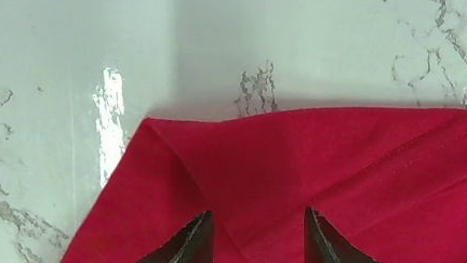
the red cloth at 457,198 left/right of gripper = right
